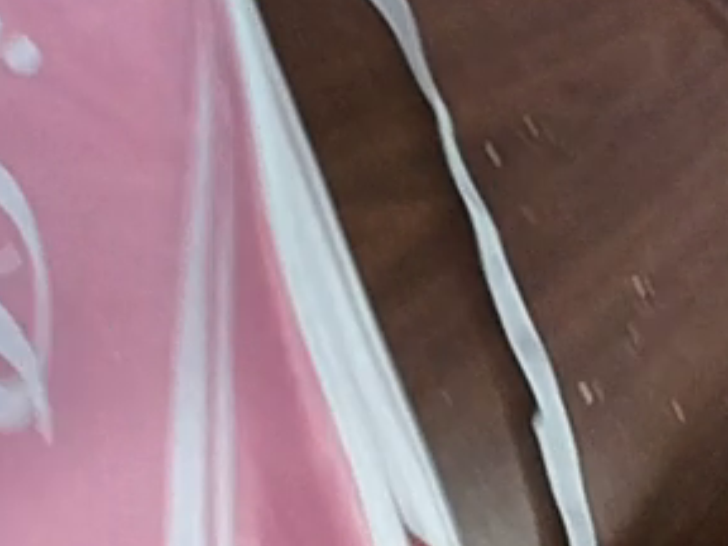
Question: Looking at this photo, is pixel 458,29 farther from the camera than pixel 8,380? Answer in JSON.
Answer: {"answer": true}

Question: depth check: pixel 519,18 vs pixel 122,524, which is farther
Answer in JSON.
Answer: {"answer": "pixel 519,18"}

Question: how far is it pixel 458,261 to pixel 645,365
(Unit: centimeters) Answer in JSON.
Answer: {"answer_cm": 8.5}

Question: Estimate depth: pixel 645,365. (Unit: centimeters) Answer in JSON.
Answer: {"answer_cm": 30.3}

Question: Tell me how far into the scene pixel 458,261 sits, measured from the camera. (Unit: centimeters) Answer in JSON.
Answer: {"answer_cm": 28.2}

